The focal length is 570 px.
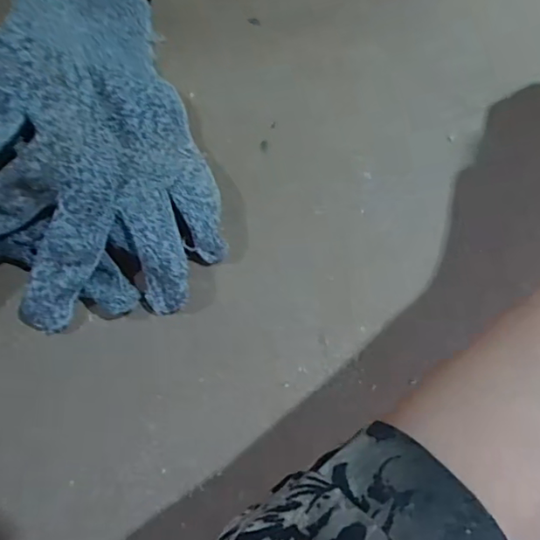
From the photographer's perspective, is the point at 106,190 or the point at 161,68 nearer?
the point at 106,190

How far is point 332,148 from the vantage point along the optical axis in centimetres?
32.6

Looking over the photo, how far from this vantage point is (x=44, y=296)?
269 mm

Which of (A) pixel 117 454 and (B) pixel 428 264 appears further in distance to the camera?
(B) pixel 428 264

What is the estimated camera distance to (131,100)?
300mm

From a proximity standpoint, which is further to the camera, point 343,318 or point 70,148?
point 343,318

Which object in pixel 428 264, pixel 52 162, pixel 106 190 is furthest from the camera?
pixel 428 264

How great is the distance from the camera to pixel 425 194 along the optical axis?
1.044 feet

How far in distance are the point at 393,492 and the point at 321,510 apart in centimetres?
1.9

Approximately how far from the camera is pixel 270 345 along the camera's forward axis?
0.957 ft

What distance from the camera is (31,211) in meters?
0.268

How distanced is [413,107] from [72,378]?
9.36 inches

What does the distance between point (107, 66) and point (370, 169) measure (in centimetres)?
15.4

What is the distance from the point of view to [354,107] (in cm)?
33.3

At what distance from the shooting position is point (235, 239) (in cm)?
30.4

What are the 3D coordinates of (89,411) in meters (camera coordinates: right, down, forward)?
(-0.086, 0.068, 0.267)

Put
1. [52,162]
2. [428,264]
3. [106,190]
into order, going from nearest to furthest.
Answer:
[52,162] → [106,190] → [428,264]

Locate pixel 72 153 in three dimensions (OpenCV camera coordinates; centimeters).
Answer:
(-9.1, -5.4, 25.8)

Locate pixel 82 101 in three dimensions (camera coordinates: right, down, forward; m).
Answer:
(-0.091, -0.082, 0.274)

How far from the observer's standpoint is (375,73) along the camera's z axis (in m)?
0.339

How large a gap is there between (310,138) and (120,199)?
11.5cm

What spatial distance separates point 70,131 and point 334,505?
0.200 metres

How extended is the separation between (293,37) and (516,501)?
0.281 m
